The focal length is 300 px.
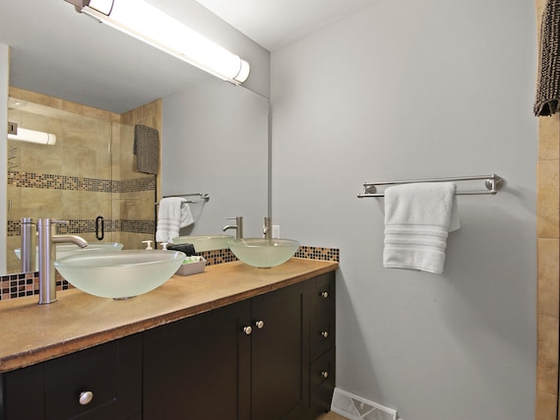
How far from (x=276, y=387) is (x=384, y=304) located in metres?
0.67

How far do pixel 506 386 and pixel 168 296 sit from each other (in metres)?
1.42

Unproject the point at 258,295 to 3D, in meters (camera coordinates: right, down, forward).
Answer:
(-0.09, 0.35, 1.24)

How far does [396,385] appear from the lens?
59.7 inches

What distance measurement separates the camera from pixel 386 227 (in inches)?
55.2

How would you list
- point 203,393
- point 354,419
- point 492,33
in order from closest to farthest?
1. point 203,393
2. point 492,33
3. point 354,419

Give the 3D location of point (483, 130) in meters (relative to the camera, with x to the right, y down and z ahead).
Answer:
(0.89, -0.35, 1.29)

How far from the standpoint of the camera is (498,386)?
1251 millimetres

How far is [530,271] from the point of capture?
1.19 meters

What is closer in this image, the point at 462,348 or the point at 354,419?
the point at 462,348

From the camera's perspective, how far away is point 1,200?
106 centimetres

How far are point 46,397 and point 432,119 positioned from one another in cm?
170

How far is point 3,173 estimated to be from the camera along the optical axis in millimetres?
1064

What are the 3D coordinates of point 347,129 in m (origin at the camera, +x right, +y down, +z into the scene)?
(0.39, -0.46, 1.70)

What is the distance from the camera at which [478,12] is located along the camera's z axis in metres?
1.31

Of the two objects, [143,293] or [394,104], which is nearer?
[143,293]

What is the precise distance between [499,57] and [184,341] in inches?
65.8

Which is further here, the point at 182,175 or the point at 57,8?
the point at 182,175

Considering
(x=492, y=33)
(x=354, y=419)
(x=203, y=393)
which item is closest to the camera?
(x=203, y=393)

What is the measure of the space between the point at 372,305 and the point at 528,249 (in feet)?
2.43

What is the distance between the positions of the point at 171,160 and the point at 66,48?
59cm

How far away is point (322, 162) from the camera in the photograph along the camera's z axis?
1.80 m

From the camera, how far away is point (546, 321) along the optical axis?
114 centimetres
